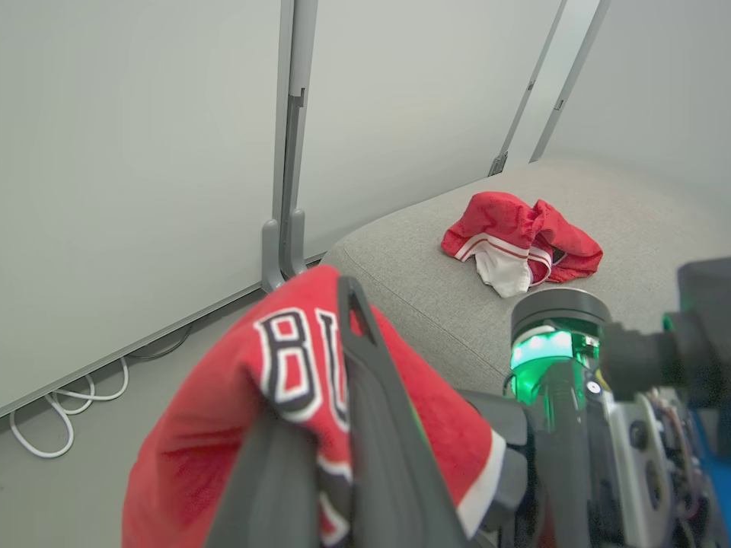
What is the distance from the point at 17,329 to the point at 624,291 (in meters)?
0.883

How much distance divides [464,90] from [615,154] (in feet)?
1.963

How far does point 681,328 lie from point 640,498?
0.212 ft

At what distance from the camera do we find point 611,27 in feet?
3.771

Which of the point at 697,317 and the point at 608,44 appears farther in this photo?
the point at 608,44

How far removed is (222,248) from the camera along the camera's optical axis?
28.49 inches

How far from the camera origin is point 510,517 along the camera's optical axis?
0.112 m

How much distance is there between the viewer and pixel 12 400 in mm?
542

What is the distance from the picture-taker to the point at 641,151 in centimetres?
119.9

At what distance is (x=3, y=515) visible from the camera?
490mm

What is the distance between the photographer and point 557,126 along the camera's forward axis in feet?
4.584

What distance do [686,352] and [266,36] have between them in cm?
66.2

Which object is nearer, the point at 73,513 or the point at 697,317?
the point at 697,317

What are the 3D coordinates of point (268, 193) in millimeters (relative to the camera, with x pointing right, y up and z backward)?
(-198, 163, -740)

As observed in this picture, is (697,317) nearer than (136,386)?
Yes

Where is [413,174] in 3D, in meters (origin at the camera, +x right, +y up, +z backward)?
(0.147, 0.304, -1.137)

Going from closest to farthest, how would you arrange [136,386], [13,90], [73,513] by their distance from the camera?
[13,90]
[73,513]
[136,386]

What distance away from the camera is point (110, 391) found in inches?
26.34

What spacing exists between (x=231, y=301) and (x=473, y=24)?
91.6 cm

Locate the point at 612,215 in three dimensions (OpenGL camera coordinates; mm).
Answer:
(491, 118, -754)

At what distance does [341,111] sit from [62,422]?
0.790 metres

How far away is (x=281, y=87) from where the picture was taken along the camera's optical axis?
63.1cm

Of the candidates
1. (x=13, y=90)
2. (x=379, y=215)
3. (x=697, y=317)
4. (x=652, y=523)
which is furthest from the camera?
(x=379, y=215)
